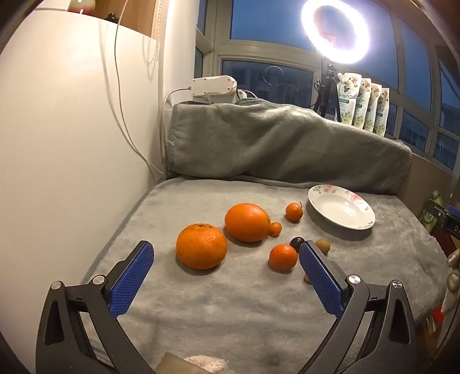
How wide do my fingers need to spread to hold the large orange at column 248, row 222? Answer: roughly 3.0 inches
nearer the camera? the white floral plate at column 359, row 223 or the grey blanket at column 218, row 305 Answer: the grey blanket
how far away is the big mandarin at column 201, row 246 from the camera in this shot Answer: roughly 8.3 inches
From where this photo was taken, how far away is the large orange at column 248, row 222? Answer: roughly 10.4 inches
